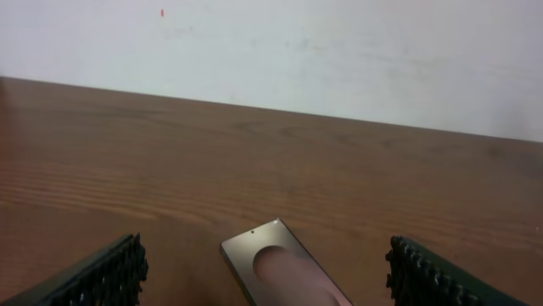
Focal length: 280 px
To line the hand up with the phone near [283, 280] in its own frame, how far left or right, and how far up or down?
Go 1.0 centimetres right and 14.9 centimetres down.
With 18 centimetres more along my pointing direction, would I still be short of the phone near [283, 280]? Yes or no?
No.
